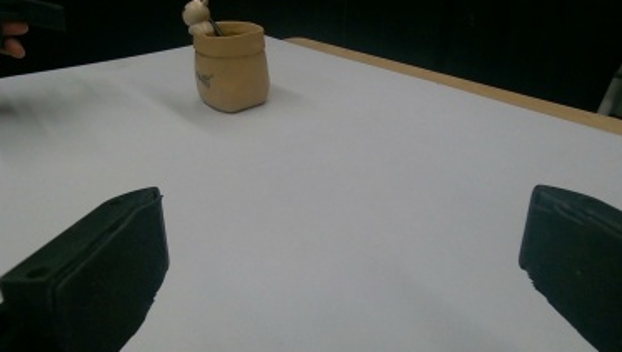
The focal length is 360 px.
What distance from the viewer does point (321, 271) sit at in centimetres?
20.2

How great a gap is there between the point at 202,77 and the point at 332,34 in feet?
4.37

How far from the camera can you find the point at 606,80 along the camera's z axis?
5.589ft

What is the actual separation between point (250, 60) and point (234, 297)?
0.25 meters

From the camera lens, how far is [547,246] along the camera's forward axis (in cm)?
7.4

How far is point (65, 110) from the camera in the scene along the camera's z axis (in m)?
0.39

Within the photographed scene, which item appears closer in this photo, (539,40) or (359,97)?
(359,97)

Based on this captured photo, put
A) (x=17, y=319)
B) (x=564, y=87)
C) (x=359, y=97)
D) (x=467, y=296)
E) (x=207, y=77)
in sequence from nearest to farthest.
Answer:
1. (x=17, y=319)
2. (x=467, y=296)
3. (x=207, y=77)
4. (x=359, y=97)
5. (x=564, y=87)

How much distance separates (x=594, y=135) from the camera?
1.106ft

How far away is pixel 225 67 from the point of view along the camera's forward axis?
14.01 inches

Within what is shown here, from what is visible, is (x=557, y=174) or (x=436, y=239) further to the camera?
(x=557, y=174)

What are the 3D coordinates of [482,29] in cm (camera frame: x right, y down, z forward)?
(71.7, -61.3, 150.5)

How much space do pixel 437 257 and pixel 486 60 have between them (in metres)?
1.74

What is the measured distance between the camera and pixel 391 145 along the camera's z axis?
0.32 m

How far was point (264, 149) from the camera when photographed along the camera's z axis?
1.043 feet

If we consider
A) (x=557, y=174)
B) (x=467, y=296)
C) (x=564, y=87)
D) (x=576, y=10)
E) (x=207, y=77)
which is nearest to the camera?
(x=467, y=296)

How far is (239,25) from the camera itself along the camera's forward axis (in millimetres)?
397

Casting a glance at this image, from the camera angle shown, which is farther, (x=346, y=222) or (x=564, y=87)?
(x=564, y=87)

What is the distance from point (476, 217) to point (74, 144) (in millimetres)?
338

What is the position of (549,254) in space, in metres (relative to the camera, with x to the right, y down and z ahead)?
(0.048, 0.016, 0.073)

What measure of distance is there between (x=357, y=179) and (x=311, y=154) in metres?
0.05

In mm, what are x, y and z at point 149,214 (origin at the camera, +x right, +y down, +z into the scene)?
(-36, 8, 79)

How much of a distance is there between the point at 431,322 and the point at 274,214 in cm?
11.6
